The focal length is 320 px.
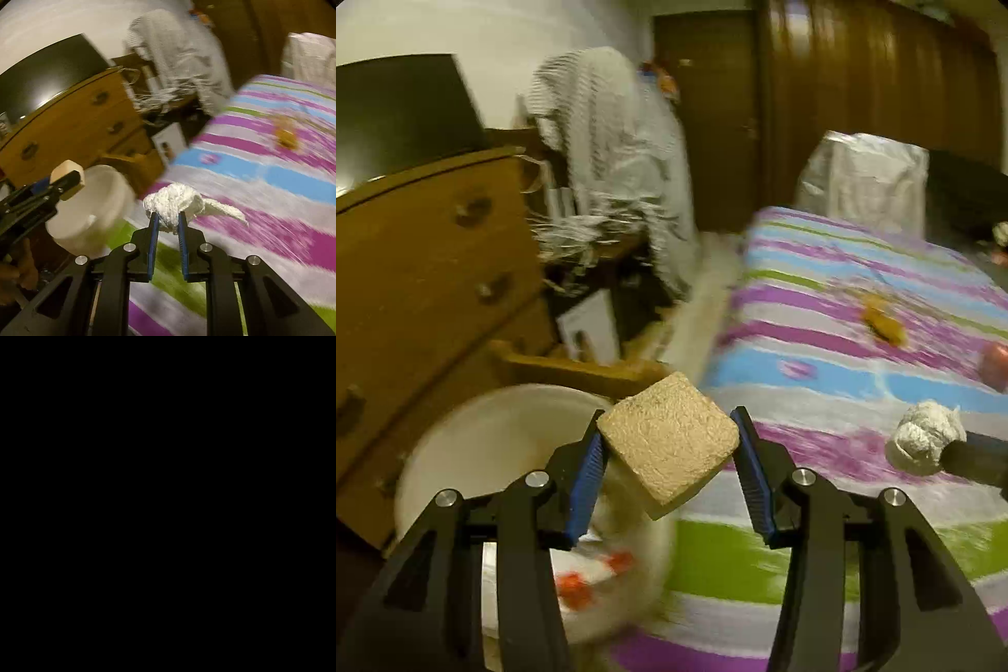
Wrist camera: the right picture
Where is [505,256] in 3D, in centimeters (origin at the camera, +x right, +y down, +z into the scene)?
(-37.7, -18.3, 63.5)

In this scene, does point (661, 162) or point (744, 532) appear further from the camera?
point (661, 162)

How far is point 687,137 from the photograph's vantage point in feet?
7.10

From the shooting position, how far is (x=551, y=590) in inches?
1.67

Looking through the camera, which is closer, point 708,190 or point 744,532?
point 744,532

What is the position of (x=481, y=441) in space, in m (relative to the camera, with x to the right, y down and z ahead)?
(-0.202, 0.109, 0.277)

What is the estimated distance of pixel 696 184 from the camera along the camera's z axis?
2.35 m

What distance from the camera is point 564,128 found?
1.06m

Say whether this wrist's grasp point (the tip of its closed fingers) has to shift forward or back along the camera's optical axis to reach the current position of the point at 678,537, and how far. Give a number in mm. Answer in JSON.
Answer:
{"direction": "forward", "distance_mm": 71}

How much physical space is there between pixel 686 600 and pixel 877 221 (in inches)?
66.63

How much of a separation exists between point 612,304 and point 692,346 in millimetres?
366

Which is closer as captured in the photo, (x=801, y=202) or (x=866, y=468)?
(x=866, y=468)

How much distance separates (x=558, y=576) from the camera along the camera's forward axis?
0.24 metres

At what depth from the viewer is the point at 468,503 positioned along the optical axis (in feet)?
0.21

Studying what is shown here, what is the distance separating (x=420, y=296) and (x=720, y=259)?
5.948 feet

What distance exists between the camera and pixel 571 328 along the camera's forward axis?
0.91m

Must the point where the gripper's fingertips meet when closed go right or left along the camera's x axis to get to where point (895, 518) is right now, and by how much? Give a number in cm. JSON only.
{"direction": "right", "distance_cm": 5.4}

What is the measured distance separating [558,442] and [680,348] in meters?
0.94

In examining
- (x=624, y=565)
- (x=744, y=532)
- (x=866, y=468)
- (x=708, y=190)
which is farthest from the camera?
(x=708, y=190)

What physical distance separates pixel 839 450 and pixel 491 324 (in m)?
0.68

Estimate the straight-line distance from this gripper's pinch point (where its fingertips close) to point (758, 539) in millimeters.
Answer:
127

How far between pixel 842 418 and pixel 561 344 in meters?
0.80

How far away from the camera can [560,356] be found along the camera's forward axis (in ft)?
2.87

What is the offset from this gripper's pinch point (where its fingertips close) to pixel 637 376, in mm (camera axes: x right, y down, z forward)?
(-33, 3, 184)

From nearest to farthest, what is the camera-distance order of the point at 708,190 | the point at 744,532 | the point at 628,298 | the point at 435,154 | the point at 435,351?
the point at 744,532 → the point at 435,351 → the point at 435,154 → the point at 628,298 → the point at 708,190

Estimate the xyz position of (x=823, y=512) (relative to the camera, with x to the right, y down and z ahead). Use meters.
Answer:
(0.035, 0.040, 0.058)

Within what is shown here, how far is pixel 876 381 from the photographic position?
32.3 centimetres
